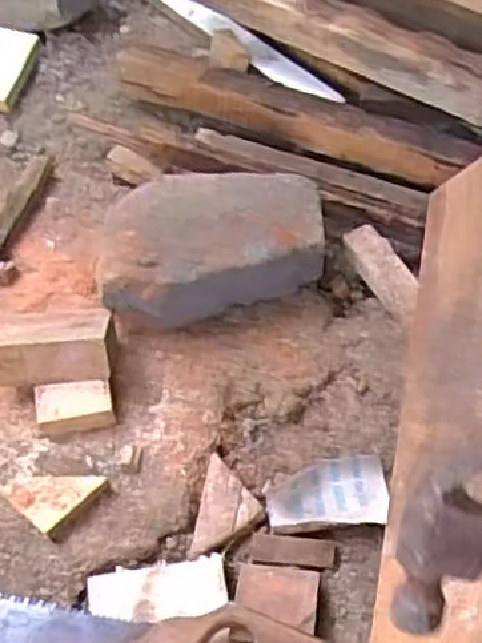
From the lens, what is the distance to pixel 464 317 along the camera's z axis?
0.638 m

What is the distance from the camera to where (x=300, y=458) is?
2.238ft

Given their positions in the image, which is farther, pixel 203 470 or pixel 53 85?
pixel 53 85

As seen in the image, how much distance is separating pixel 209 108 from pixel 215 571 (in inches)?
19.48

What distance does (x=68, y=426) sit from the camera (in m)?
0.683

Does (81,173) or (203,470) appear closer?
(203,470)

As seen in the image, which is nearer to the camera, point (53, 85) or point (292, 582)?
point (292, 582)

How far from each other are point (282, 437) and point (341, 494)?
0.250ft

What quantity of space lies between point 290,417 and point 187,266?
15.4cm

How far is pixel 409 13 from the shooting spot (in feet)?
2.812

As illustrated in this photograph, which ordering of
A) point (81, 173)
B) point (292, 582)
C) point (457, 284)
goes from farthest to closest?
point (81, 173), point (457, 284), point (292, 582)

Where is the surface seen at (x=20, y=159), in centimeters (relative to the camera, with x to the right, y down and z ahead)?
(-23.1, -16.8, 92.3)

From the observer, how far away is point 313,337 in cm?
73.8

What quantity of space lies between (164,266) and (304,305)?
0.140 meters

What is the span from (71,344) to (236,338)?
14.8cm

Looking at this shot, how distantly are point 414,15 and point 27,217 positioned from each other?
443mm

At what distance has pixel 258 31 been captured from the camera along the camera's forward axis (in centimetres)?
94.3

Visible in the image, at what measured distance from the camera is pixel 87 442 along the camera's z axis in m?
0.683

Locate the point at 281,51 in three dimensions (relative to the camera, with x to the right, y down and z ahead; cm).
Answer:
(4.8, -30.1, 96.2)

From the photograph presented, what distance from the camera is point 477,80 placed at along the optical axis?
80.0 cm

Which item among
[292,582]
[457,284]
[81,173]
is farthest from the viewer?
[81,173]

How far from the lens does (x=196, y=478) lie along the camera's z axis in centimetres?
66.3

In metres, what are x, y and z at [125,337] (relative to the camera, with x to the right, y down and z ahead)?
(-0.101, 0.016, 0.743)
